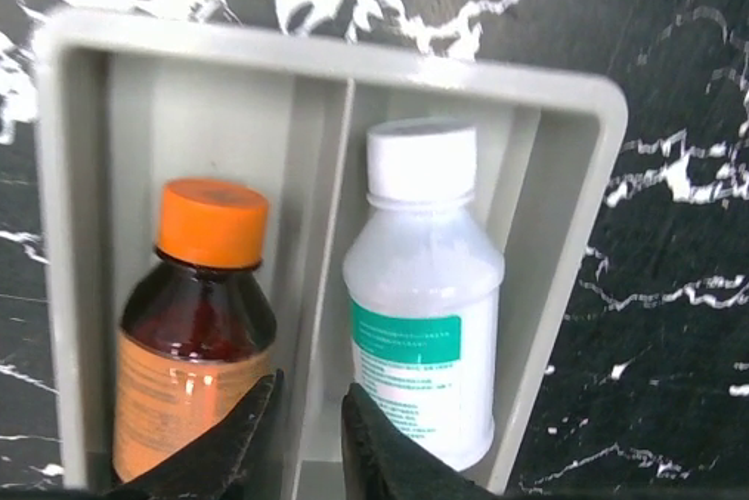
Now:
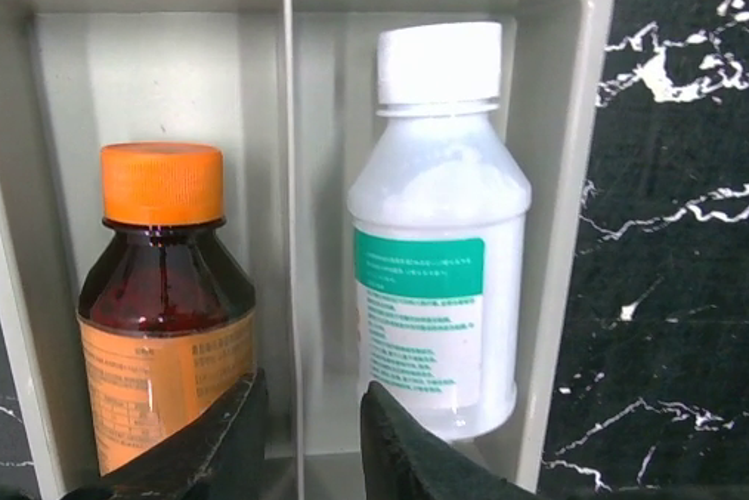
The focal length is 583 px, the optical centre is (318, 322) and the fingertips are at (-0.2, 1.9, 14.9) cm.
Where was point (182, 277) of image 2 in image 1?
[217, 312]
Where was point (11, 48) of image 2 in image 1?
[90, 84]
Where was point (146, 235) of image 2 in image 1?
[192, 272]
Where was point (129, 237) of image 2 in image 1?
[175, 269]
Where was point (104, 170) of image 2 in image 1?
[163, 209]
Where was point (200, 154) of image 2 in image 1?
[248, 209]
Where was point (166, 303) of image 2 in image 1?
[200, 334]
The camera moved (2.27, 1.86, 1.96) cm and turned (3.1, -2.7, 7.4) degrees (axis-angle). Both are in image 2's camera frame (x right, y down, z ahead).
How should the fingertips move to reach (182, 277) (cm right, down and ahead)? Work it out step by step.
Match in image 1: (217, 312)
Lens distortion: small
With the camera's turn undone = (217, 312) rotated by (-3.1, 2.7, -7.4) degrees = (247, 355)
Disparity in y = 355 - 277 = 78 px
Pixels from centre = 355 - 322 = 33 px
Depth = (focal length · move down - pixels from centre · move ahead) / disparity = (583 · 1.86 - 33 · 1.96) / 78 = (1084.38 - 64.68) / 78 = 1019.7 / 78 = 13.1 cm
Right of the camera = (x - centre x) · depth / focal length = (182 - 318) · 13.1 / 583 = -3.1 cm
Down from the camera = (y - centre y) · depth / focal length = (277 - 322) · 13.1 / 583 = -1.0 cm
From the fingertips = (right, down, depth) - fingertips = (-3.1, -1.0, 13.1) - (-0.2, 1.9, 14.9) = (-2.9, -2.9, -1.8) cm
Would the fingertips close on that exact spot? no
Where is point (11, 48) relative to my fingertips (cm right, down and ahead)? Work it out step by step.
Match in image 1: (90, 84)
Lens distortion: small
With the camera's turn undone = (90, 84) rotated by (-3.1, 2.7, -7.4) degrees = (99, 152)
Disparity in y = 152 - 48 = 104 px
Pixels from centre = 152 - 322 = -170 px
Depth = (focal length · move down - pixels from centre · move ahead) / disparity = (583 · 1.86 - (-170) · 1.96) / 104 = (1084.38 - (-333.2)) / 104 = 1417.58 / 104 = 13.6 cm
Right of the camera ≈ -7.3 cm
Down from the camera ≈ -6.5 cm
From the fingertips = (right, down, depth) - fingertips = (-7.3, -6.5, 13.6) - (-0.2, 1.9, 14.9) = (-7.1, -8.4, -1.3) cm
Would the fingertips close on that exact spot? no
